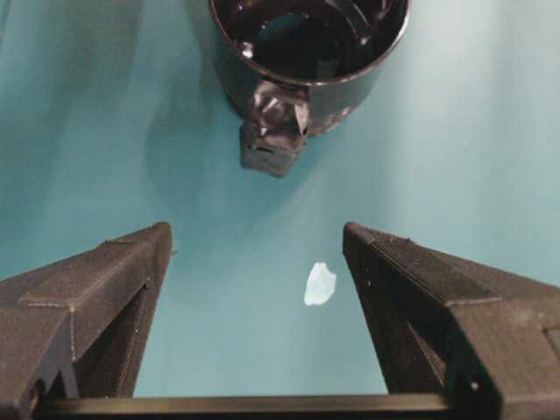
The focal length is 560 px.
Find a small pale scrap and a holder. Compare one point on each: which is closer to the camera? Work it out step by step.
Small pale scrap: pixel (319, 283), depth ~ 23.7 cm
Holder: pixel (359, 87), depth ~ 20.2 cm
Depths: 20.2 < 23.7
Closer: holder
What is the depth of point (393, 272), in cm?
12.4
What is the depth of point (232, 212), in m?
0.242
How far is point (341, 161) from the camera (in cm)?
24.9
